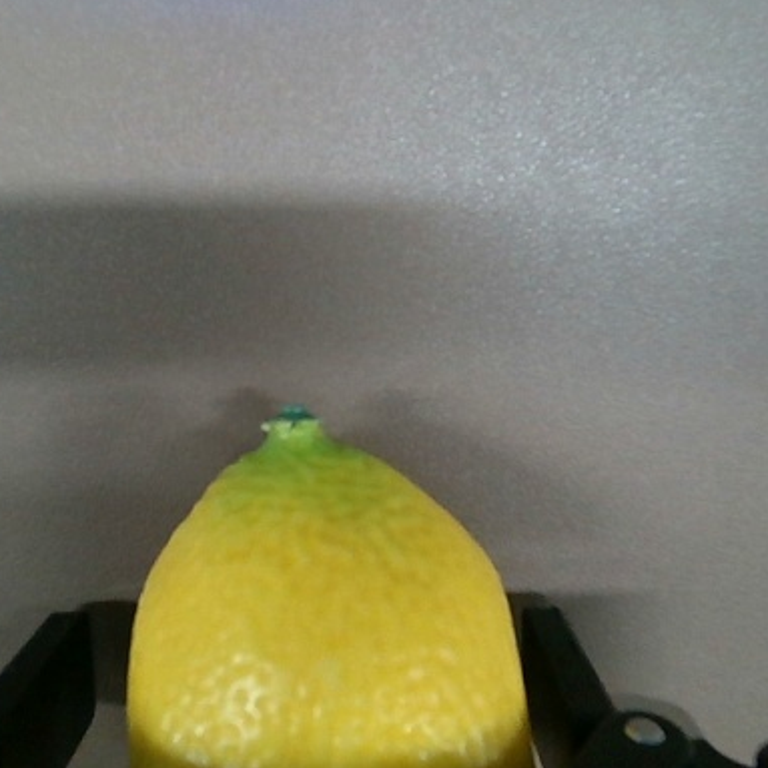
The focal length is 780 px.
The lemon at (325, 660) lies roughly 0.071 metres from the fingertips.
